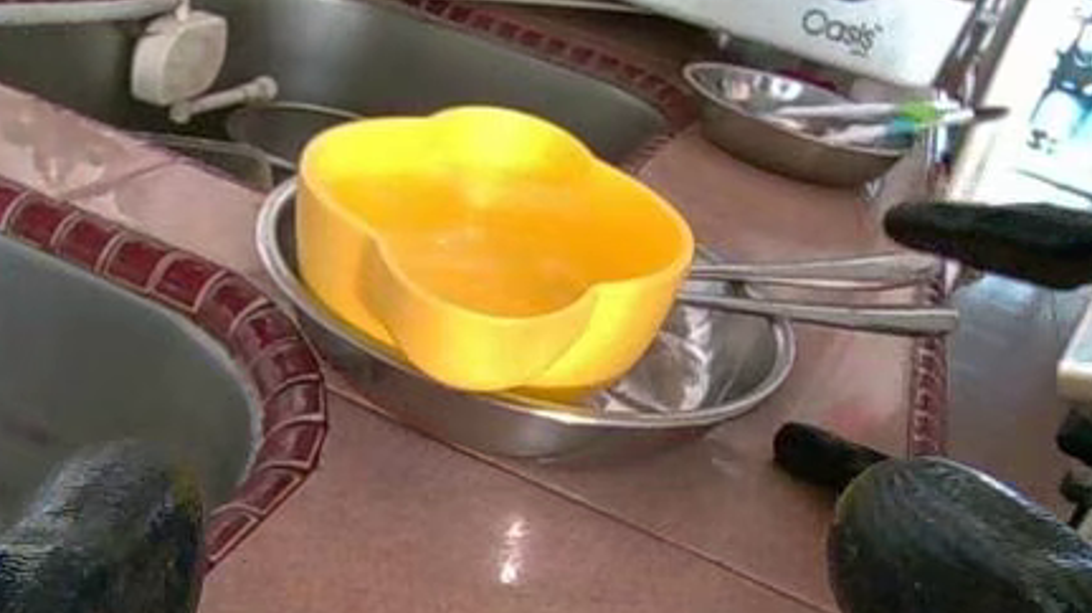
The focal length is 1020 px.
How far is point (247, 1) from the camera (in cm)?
70.6
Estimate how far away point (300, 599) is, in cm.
21.9
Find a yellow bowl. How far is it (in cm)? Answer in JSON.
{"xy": [467, 236], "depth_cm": 32.5}
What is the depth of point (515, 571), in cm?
24.4
